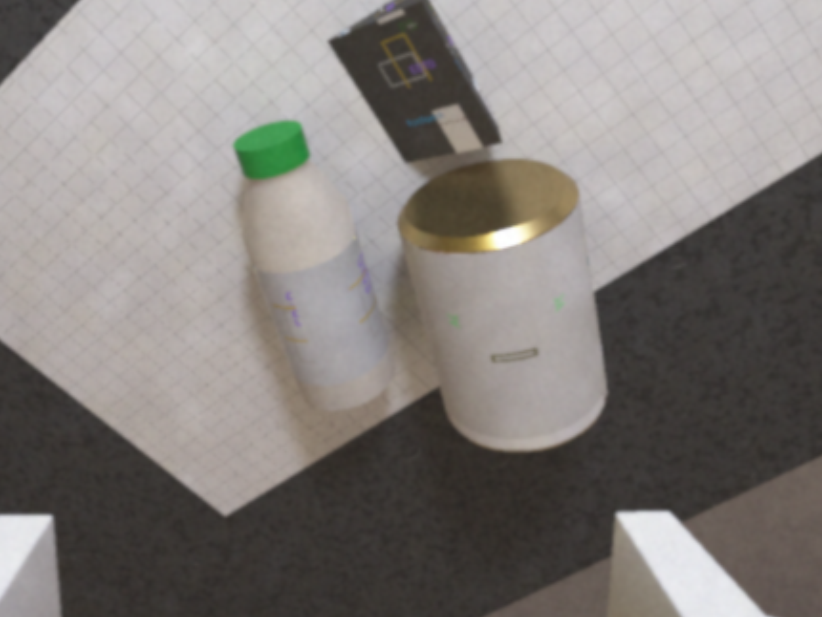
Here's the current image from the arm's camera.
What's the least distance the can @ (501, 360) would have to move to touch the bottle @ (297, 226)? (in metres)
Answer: 0.02
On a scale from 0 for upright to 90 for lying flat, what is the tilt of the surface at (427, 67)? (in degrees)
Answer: 54
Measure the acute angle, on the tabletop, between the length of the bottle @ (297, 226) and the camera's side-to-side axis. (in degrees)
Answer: 78
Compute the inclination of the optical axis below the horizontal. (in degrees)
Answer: 56
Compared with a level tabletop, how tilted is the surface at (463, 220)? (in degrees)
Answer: 90
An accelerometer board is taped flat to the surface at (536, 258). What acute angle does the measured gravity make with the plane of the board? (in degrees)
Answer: 67
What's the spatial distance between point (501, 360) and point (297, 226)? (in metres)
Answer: 0.10
